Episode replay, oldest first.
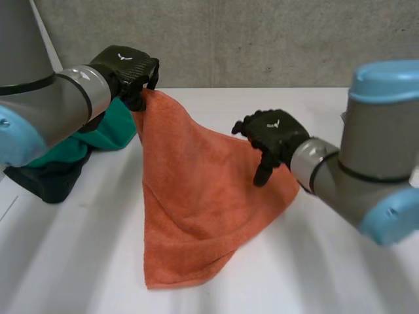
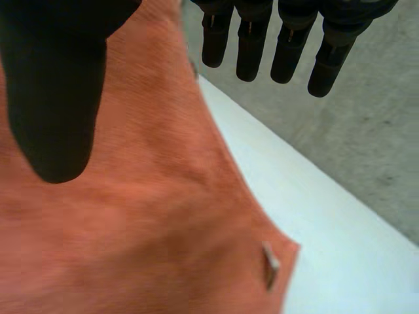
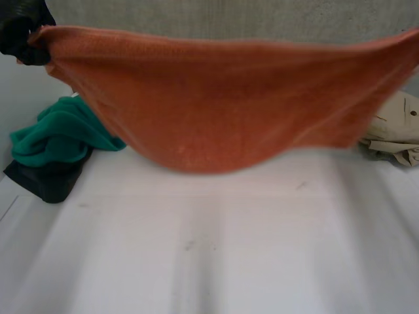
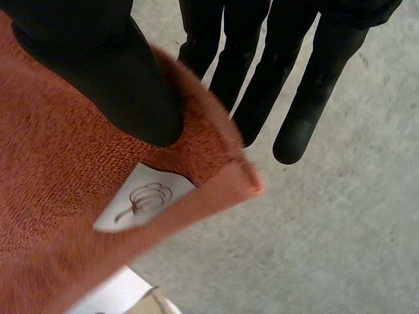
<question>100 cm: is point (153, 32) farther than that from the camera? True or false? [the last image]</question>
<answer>False</answer>
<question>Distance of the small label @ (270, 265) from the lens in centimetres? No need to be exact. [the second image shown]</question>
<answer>29</answer>
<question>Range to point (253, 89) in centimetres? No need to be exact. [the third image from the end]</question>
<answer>73</answer>
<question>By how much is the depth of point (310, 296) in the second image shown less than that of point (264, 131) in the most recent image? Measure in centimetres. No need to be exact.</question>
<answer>35</answer>
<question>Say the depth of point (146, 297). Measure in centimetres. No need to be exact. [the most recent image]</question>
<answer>43</answer>
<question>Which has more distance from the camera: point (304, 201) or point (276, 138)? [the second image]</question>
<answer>point (276, 138)</answer>
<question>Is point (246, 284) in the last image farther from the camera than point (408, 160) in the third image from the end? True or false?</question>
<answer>True</answer>
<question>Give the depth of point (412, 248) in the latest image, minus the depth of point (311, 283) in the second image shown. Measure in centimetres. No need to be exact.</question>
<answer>38</answer>
